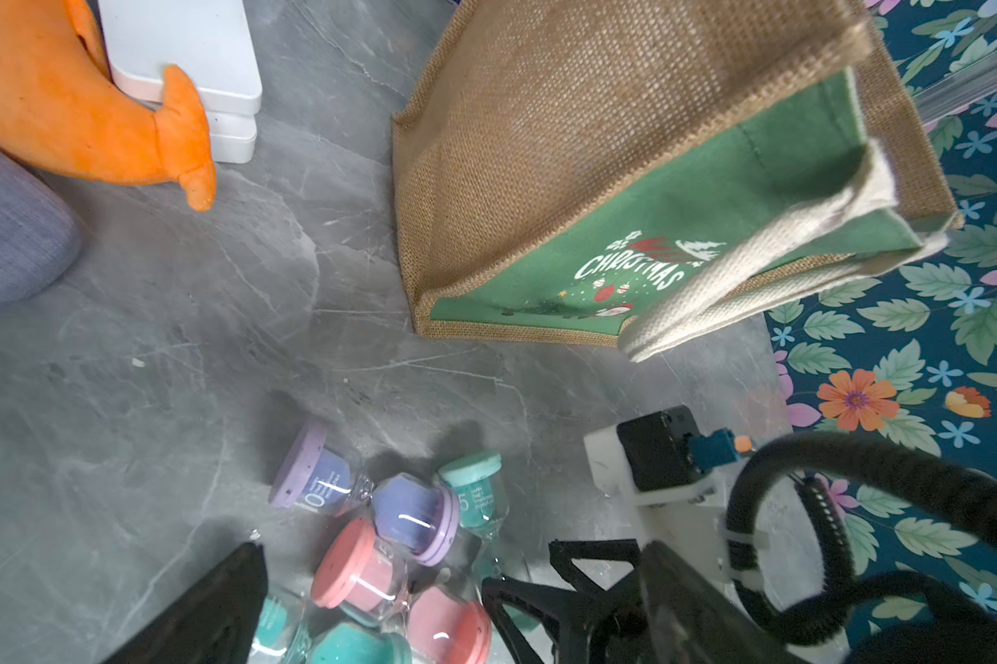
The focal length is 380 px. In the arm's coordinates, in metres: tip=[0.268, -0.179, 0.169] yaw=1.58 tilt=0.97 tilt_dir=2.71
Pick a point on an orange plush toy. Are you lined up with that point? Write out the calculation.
Orange plush toy: at (19, 67)
Spot straight below the gripper: (314, 527)
Offset right in the image ≈ -0.153 m
Offset up in the image ≈ 0.169 m
Image right, in the arm's axes = (cos(yaw), sin(yaw)) = (cos(1.58), sin(1.58)) = (-0.009, 1.000)
Image up, in the arm's axes = (-sin(yaw), cos(yaw)) = (-1.000, -0.009)
Move = offset right · image right + offset up · image up = -0.153 · (-0.009, 1.000) + 0.169 · (-1.000, -0.009) = (-0.168, -0.155) m
Target = tip + move = (0.268, -0.179) + (-0.168, -0.155) = (0.100, -0.334) m
Distance to move = √((-0.168)² + (-0.155)²) = 0.229 m
Lined up (within 0.02 m)? 0.229 ≥ 0.02, so no
